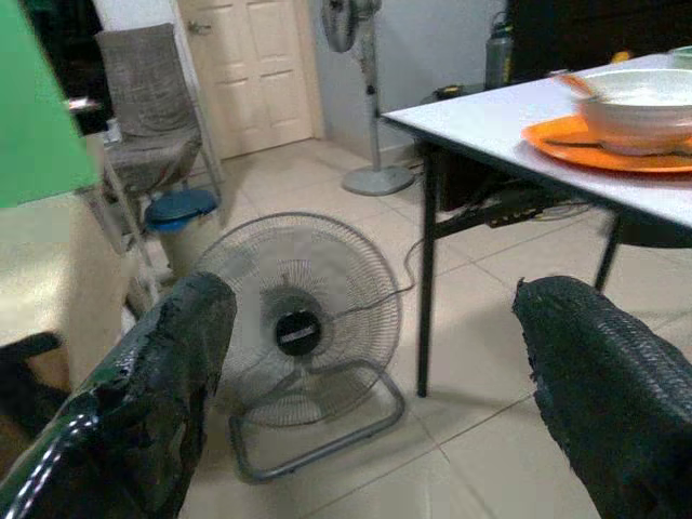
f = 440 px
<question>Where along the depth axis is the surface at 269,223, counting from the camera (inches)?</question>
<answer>31.7 in</answer>
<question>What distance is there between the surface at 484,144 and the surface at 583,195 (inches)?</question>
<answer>6.2 in</answer>
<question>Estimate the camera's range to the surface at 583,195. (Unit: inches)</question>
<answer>16.5 in</answer>
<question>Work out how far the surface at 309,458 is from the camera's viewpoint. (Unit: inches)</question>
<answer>36.4 in</answer>
